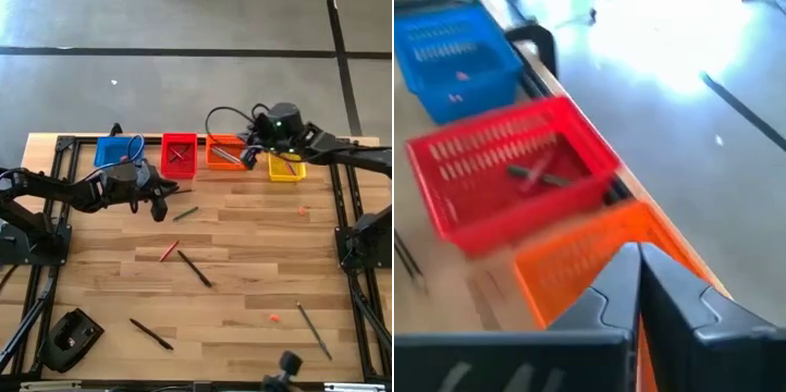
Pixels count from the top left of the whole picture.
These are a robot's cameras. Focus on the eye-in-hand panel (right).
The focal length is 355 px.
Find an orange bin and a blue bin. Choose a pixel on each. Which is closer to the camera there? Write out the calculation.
Orange bin: pixel (579, 261), depth ≈ 27.8 cm
Blue bin: pixel (455, 55), depth ≈ 45.7 cm
Comparison: 27.8 < 45.7
Answer: orange bin
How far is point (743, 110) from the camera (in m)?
1.770
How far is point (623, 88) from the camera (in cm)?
180.1
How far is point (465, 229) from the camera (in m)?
0.252
